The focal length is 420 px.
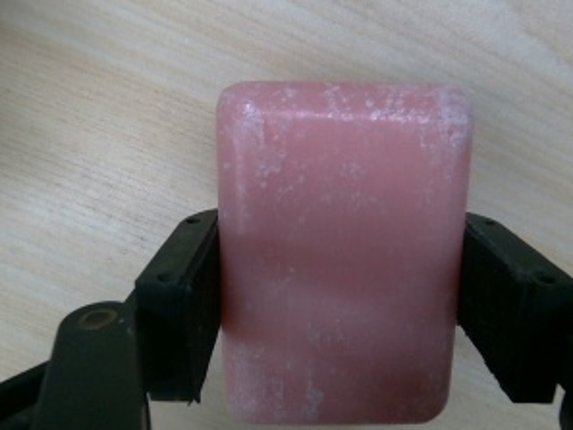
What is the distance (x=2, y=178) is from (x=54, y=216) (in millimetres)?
20

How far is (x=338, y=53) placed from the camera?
121mm

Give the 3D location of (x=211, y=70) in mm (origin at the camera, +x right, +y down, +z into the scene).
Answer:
(-22, -43, 125)

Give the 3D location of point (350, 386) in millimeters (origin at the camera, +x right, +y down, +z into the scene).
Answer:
(12, 33, 79)

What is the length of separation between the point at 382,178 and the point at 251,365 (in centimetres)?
4.2

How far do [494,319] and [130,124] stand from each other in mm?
113

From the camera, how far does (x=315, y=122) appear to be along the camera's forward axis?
7.0 cm

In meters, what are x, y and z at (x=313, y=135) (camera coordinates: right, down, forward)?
(0.005, -0.013, 0.070)

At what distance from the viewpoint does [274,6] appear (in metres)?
0.121

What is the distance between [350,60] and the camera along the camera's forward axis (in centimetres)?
12.1

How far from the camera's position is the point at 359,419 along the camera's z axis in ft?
0.265

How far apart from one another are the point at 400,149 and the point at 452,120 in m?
0.010

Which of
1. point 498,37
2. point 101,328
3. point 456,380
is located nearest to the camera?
point 101,328

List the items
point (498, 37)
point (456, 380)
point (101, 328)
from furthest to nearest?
point (456, 380)
point (498, 37)
point (101, 328)

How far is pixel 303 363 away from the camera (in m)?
0.078

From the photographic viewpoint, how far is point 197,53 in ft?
0.410

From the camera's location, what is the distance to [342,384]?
3.10 inches

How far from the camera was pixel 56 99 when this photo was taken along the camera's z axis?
131 millimetres

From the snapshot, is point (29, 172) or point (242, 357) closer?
point (242, 357)

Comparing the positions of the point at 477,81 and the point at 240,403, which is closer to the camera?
the point at 240,403

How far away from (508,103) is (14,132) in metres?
0.151
